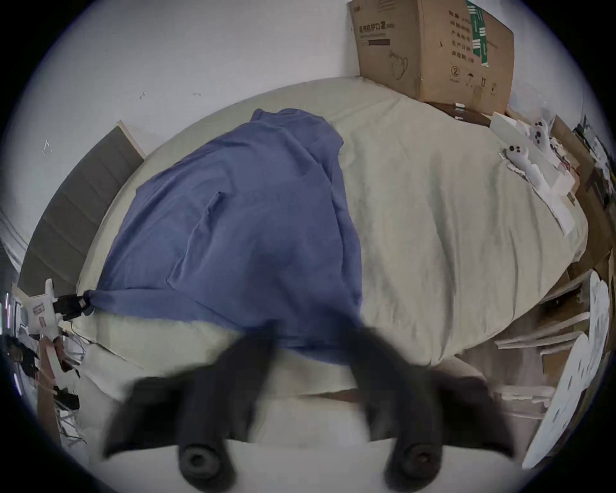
Prompt: Any idea how far point (x=185, y=244) is from point (x=392, y=103)? (in centimeters) Return JSON.
Response: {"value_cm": 60.4}

Prompt: camera-to-point (x=436, y=184) minus camera-to-point (x=416, y=325)? (in centimeters) Return JSON.
Response: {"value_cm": 7.0}

Prompt: Tell me the distance between the camera and point (x=392, y=103). (in centimeters) Return JSON.
Response: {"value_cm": 37.6}

Prompt: Which is nearer in depth, point (x=165, y=263) or point (x=216, y=134)? Return JSON.
Response: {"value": "point (x=165, y=263)"}

Prompt: 34 centimetres: is point (x=185, y=244) farther than that from the camera? Return JSON.
Response: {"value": false}

